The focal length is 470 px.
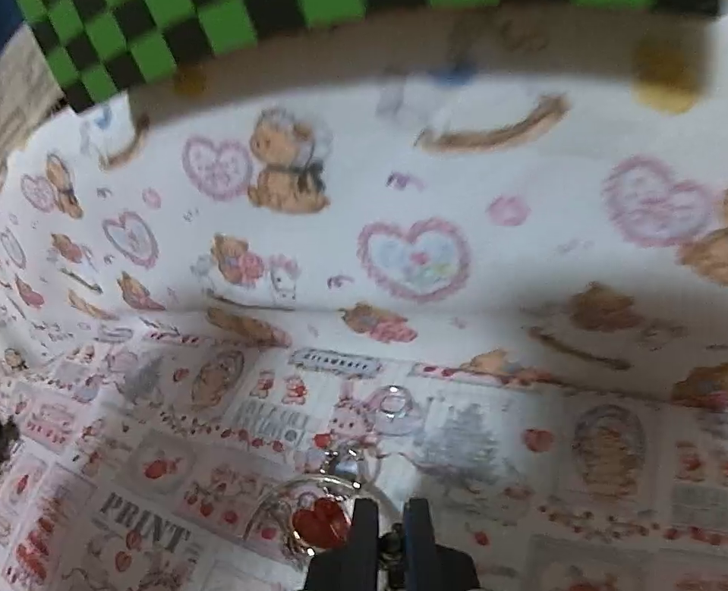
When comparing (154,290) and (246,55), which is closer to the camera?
(246,55)

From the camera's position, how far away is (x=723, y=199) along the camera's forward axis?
0.296ft

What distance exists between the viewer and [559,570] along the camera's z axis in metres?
0.12

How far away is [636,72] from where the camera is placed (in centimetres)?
8.3

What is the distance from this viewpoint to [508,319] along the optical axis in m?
0.15

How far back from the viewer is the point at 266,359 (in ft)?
0.70

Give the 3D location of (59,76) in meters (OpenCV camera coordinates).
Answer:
(-0.096, -0.076, 0.114)

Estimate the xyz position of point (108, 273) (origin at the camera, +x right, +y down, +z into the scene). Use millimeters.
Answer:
(-136, -18, 224)

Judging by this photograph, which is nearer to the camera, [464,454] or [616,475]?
[616,475]

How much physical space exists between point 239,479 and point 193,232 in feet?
0.32

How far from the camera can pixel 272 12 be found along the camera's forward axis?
8.6cm

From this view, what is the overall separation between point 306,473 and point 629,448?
119mm

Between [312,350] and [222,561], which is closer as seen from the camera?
[222,561]

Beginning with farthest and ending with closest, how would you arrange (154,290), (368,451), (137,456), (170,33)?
(154,290) > (137,456) > (368,451) > (170,33)

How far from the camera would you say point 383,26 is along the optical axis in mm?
101

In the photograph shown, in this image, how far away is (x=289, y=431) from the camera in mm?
179

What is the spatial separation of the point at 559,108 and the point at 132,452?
21.4 cm

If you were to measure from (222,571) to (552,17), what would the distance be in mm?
190

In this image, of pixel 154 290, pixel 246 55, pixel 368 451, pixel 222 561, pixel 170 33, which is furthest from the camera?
pixel 154 290

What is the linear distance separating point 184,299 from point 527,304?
0.15 meters

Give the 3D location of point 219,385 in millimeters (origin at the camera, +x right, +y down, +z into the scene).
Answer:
(-69, 41, 210)

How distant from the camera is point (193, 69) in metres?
0.13

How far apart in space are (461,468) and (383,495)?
29mm
